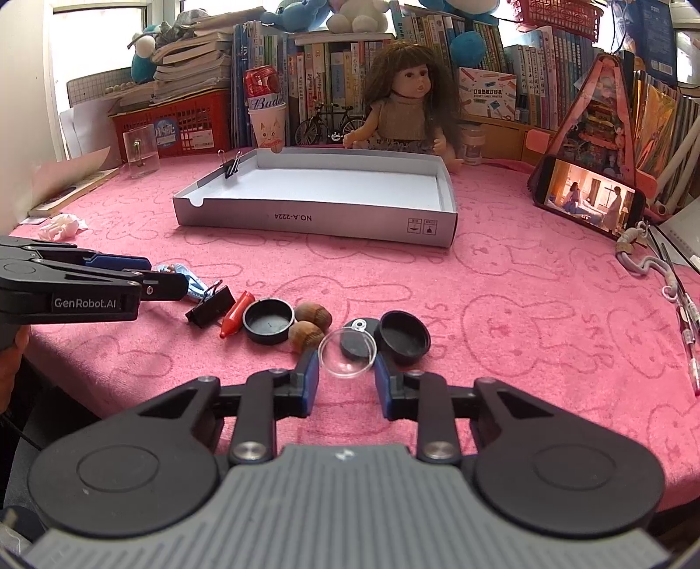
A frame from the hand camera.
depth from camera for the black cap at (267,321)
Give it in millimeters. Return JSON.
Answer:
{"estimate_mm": 214}
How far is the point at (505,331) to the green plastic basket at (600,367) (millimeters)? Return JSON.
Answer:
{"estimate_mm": null}
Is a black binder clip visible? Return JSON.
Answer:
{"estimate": true}
